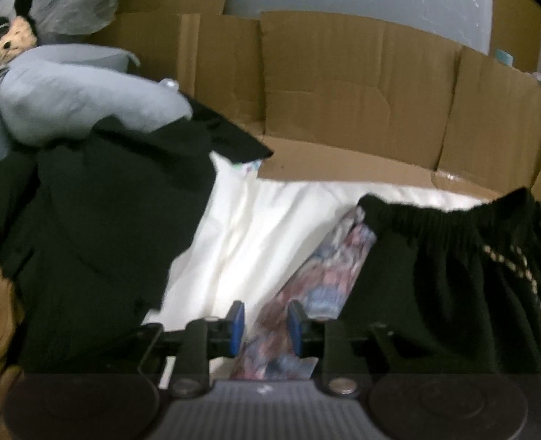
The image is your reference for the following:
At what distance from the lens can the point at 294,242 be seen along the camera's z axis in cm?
24.2

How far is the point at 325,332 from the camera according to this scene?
3.38 inches

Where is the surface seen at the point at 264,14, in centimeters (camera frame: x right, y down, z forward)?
(-0.6, -26.4, 26.6)

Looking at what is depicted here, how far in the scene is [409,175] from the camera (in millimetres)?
349

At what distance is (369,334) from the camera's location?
0.271 feet

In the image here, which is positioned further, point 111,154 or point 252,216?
point 252,216

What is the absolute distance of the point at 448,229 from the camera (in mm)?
214

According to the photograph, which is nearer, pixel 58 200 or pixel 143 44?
pixel 58 200

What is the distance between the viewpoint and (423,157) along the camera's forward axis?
0.369 m

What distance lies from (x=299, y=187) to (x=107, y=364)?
0.869 feet

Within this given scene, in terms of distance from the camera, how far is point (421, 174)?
0.354 m

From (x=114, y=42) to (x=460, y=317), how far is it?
22.26 inches

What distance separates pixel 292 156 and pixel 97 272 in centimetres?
30.3

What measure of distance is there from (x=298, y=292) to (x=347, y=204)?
134 millimetres

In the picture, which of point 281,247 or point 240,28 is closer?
point 281,247

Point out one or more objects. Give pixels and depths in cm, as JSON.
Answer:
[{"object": "white sheet", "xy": [238, 235], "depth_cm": 24.1}, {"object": "grey neck pillow", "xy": [79, 94], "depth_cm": 16.9}]

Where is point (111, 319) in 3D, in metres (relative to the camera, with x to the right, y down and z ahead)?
(-0.112, 0.067, 0.153)

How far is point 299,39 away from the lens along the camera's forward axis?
0.285 metres
